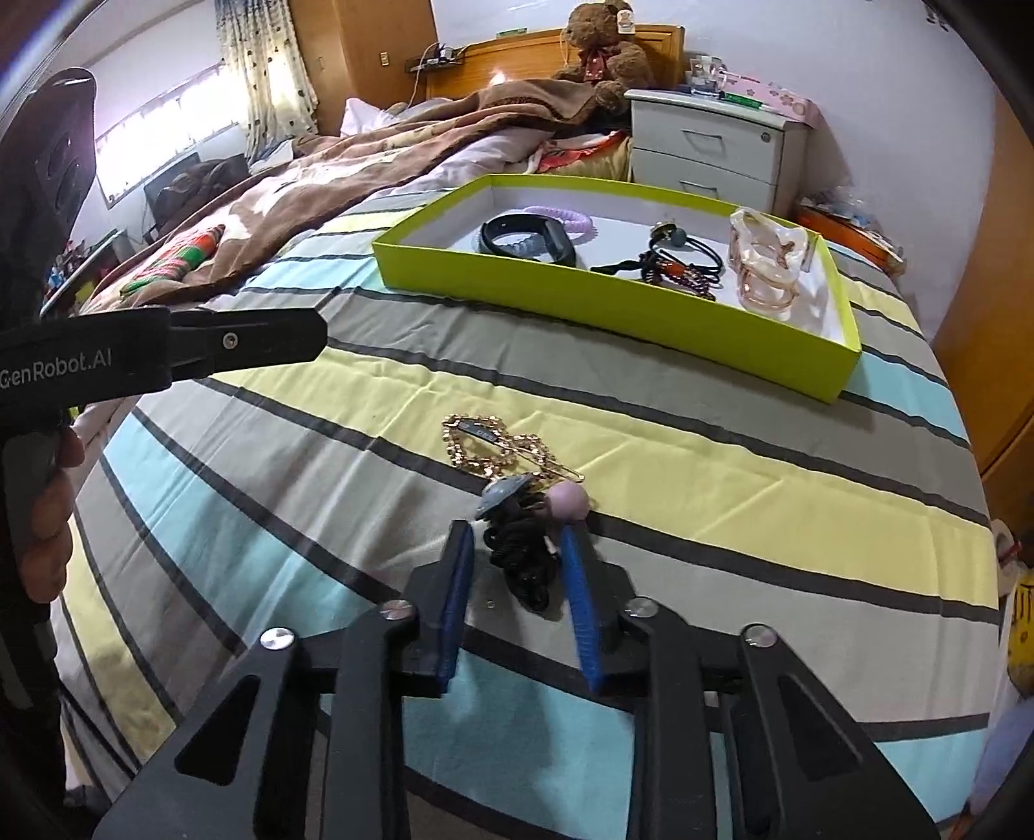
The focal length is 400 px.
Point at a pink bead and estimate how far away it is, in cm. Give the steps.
Pixel: (569, 500)
Edges: (549, 507), (588, 495)
Apparent size = sqrt((588 - 549)^2 + (507 - 495)^2) = 41 px
True size: about 1.3 cm
Distance = focal length * true size / apparent size = 400 * 1.3 / 41 = 12.7 cm
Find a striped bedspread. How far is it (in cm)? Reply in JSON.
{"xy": [245, 503], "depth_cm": 15.0}
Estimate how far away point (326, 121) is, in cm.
170.7
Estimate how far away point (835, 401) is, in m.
0.144
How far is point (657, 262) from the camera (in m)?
0.198
